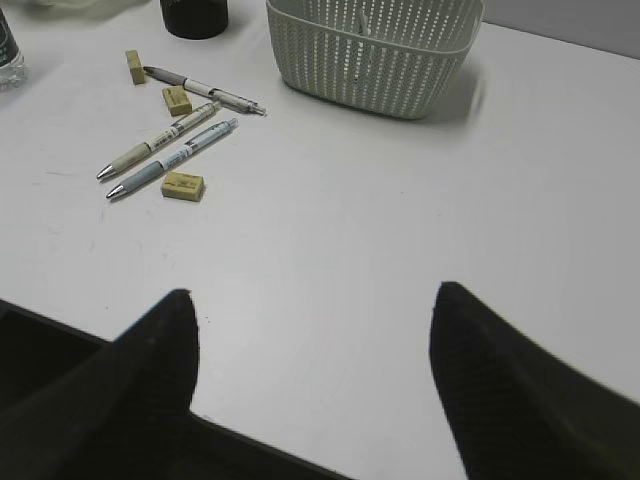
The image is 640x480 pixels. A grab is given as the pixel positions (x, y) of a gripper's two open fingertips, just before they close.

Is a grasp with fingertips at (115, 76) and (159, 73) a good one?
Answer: Yes

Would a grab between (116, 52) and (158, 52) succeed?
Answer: No

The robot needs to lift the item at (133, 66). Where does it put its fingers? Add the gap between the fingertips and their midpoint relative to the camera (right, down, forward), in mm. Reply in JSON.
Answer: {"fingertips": [[120, 74], [153, 69]], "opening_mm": 33, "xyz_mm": [-198, -159, 529]}

